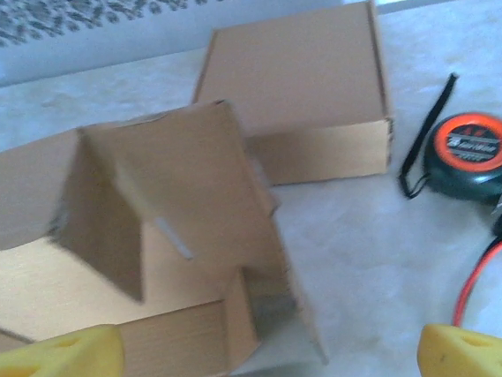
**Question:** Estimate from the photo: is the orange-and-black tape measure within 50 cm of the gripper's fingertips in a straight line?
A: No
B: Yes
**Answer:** B: Yes

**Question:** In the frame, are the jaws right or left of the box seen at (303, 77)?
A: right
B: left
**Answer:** B: left

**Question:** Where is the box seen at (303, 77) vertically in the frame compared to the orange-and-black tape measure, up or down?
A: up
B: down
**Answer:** A: up

